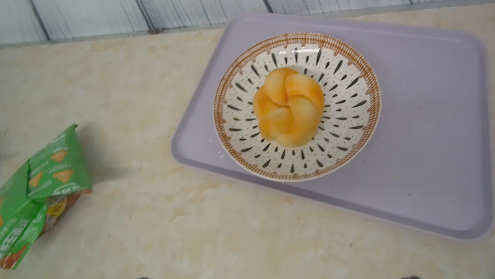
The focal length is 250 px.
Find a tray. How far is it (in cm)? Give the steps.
Pixel: (430, 137)
Edges: (207, 66), (489, 144)
Size in the image = sqrt((489 - 207)^2 + (144 - 66)^2) = 293 px
Real size ≈ 37.9 cm
Depth = focal length * real size / size in the image = 250 * 37.9 / 293 = 32.3 cm
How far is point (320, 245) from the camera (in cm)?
27.0
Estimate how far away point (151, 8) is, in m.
0.447
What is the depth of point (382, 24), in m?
0.375
